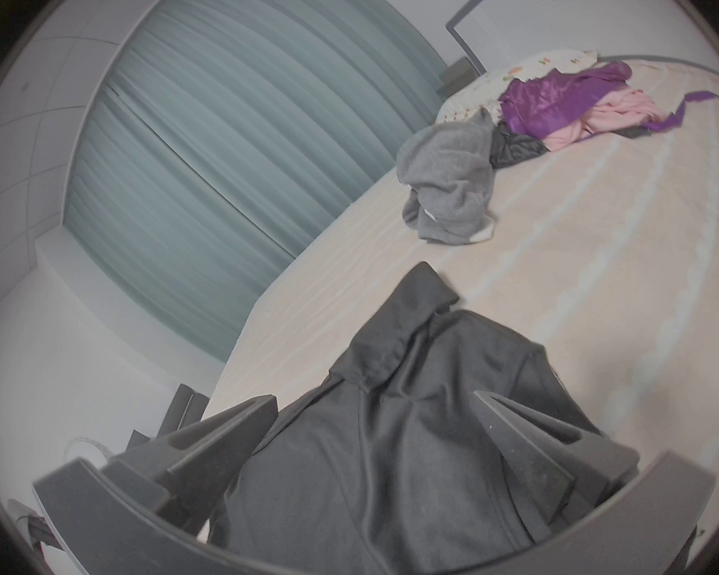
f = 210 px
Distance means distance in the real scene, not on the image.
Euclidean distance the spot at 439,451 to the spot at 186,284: 219.1 centimeters
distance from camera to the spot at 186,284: 159.7 centimeters
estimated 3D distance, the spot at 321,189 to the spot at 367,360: 135.2 centimeters
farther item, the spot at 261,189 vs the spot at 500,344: the spot at 261,189
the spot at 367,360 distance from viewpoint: 20.3 centimeters
